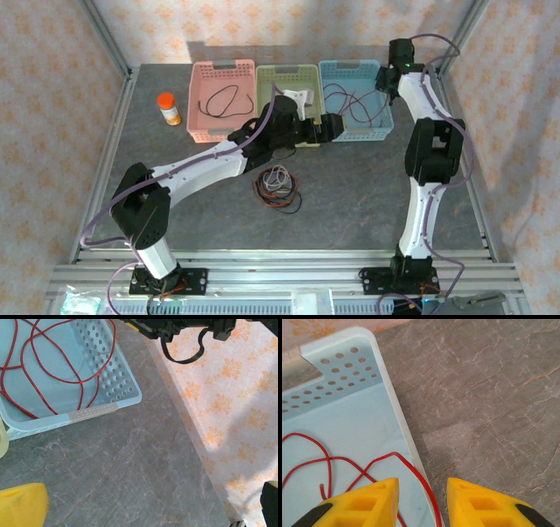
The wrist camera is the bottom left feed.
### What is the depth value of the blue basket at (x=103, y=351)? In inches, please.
About 15 in

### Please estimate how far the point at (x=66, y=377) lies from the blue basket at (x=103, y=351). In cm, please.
About 8 cm

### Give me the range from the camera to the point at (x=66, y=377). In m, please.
About 0.37 m

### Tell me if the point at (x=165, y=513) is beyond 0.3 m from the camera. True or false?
True

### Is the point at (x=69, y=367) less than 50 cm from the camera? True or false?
True

